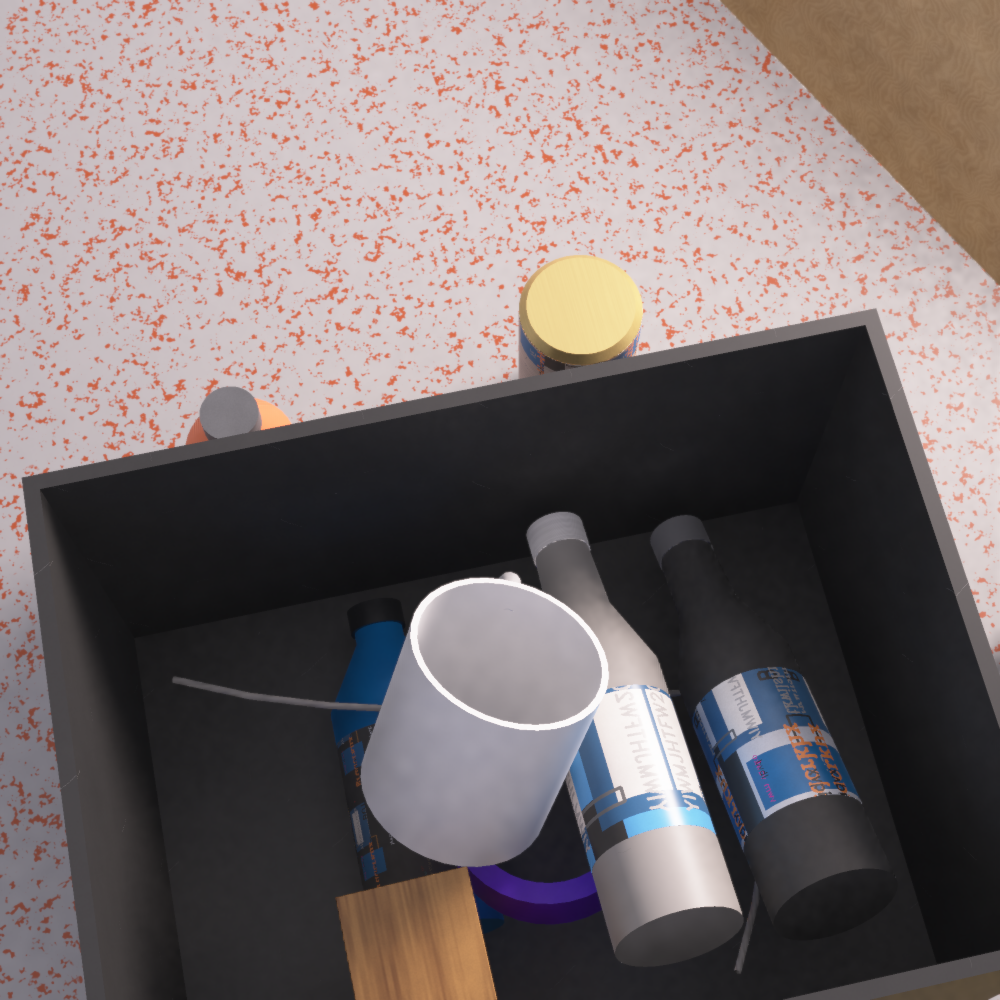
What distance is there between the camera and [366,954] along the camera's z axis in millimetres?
806

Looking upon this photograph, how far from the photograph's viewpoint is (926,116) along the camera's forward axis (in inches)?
50.66

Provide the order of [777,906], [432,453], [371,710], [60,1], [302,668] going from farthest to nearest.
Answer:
[60,1]
[302,668]
[371,710]
[432,453]
[777,906]

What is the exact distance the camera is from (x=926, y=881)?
3.017 feet

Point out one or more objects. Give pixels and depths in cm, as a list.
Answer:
- bottle (637, 782): 81.4 cm

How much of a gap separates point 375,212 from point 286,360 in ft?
0.375

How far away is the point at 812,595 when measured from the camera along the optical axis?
1009mm

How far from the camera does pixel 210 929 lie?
0.941m

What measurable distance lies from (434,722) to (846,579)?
28.6 cm

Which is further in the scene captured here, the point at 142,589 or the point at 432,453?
the point at 142,589

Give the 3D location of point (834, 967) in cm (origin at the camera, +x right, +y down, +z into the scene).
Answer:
(17.4, 24.4, 93.1)

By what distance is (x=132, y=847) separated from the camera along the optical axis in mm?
854

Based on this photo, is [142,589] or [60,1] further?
[60,1]

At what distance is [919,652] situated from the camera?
2.790ft

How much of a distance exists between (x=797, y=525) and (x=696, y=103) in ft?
0.965

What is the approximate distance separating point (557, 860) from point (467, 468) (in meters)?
0.224

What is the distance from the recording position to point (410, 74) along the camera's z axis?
1149 mm

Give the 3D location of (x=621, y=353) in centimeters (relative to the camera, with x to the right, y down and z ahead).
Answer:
(6.4, -7.7, 94.2)
